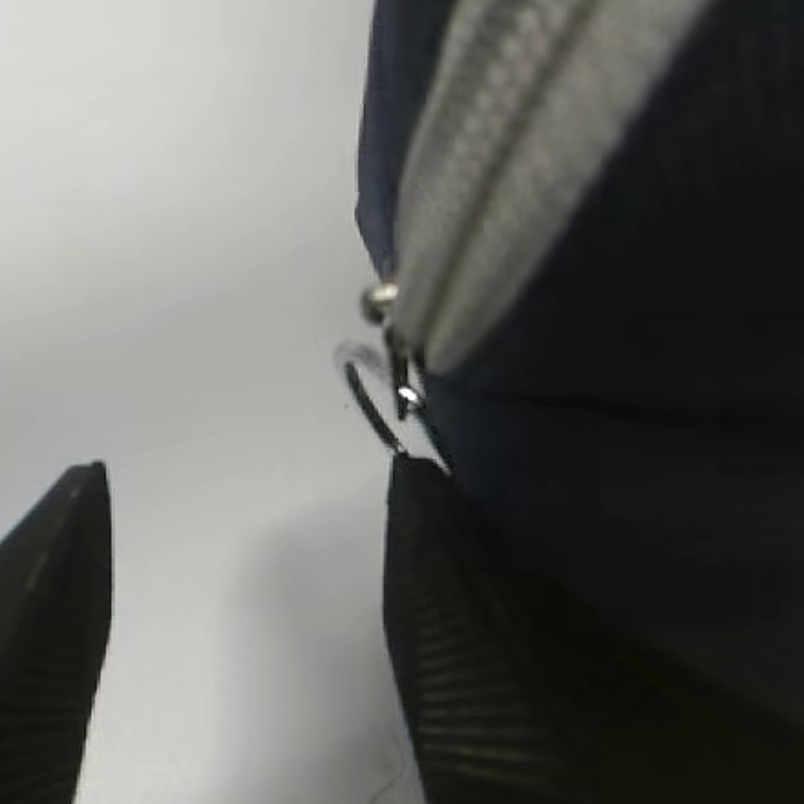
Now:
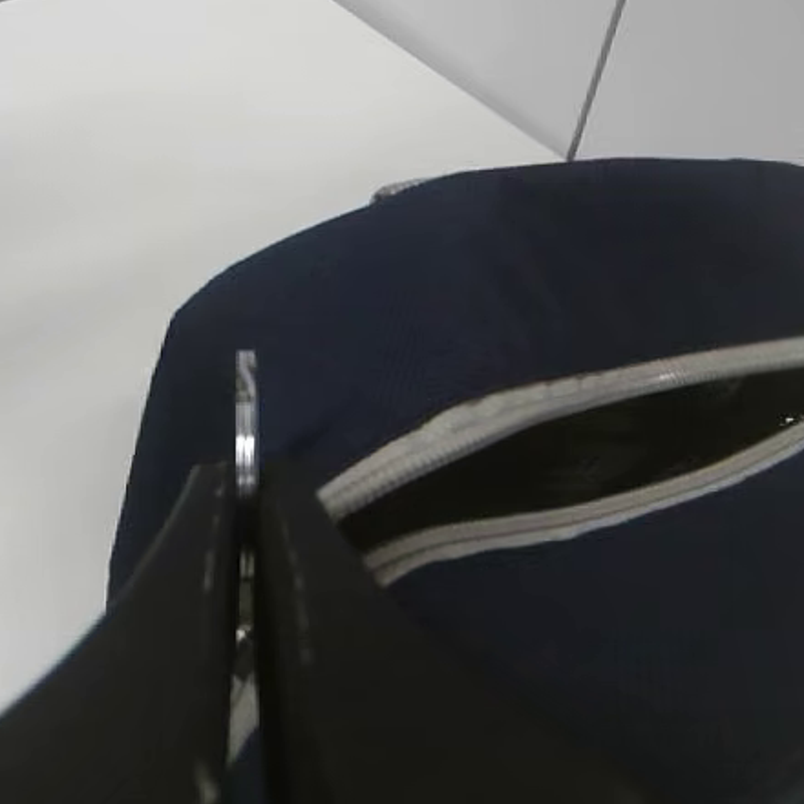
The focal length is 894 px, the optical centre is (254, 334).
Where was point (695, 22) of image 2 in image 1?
out of view
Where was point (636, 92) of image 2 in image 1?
out of view
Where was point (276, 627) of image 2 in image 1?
on the gripper
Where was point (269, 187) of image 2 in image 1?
out of view
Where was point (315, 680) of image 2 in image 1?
on the gripper
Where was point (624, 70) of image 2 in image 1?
out of view
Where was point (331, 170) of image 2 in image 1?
out of view
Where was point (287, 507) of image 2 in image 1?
on the gripper
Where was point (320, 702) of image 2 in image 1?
on the gripper
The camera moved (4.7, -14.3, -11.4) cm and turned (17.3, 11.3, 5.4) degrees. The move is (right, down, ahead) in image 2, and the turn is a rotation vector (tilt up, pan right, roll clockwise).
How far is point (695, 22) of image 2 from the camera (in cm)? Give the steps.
Match in image 1: out of view, so can't triangulate
Depth by eye ≈ 49.7 cm
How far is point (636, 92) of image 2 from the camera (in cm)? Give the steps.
Match in image 1: out of view, so can't triangulate
Depth by eye ≈ 54.8 cm
